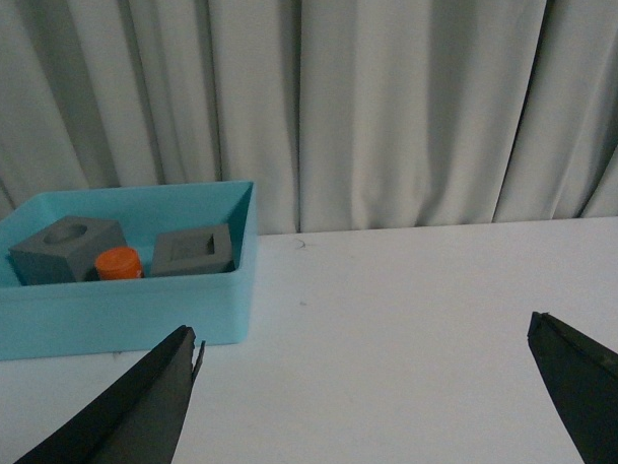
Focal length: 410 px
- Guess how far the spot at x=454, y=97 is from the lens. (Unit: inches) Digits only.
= 21.9
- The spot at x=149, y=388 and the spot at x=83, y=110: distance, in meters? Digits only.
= 0.585
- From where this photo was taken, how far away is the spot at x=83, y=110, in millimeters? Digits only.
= 552
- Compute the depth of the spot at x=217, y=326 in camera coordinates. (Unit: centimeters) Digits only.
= 43.3
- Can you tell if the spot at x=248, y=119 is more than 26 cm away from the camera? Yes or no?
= Yes.
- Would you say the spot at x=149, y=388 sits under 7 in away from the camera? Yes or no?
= Yes.
